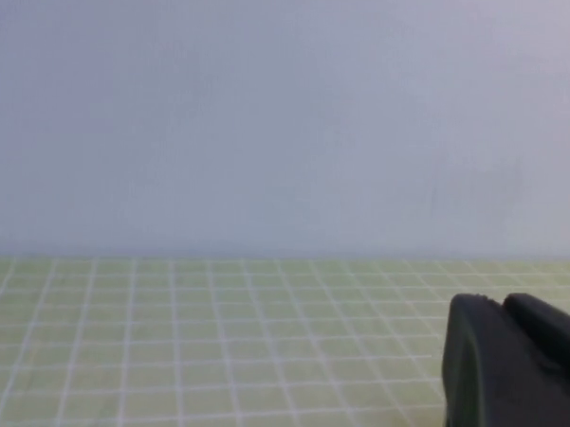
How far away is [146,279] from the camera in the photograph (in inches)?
27.28

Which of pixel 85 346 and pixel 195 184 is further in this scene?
pixel 195 184

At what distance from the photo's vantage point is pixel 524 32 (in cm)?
72.9

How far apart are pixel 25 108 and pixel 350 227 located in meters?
0.428

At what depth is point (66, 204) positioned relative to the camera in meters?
0.698

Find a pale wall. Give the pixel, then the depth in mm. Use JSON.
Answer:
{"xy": [260, 114], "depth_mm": 701}

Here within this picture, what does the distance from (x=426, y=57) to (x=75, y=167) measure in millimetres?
447

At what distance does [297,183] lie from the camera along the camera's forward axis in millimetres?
742

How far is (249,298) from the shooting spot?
2.190 feet

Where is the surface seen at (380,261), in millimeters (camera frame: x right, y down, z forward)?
(134, 68, 802)

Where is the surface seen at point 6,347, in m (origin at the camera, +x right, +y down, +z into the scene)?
(-0.262, 0.127, 0.538)

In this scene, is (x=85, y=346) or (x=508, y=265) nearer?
(x=85, y=346)

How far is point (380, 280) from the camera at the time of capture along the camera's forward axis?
2.439 ft

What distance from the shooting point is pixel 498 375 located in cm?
7.8

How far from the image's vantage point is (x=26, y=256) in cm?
72.2

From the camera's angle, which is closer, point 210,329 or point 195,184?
point 210,329

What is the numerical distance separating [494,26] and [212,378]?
53.8cm

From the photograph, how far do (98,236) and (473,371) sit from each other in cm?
69.2
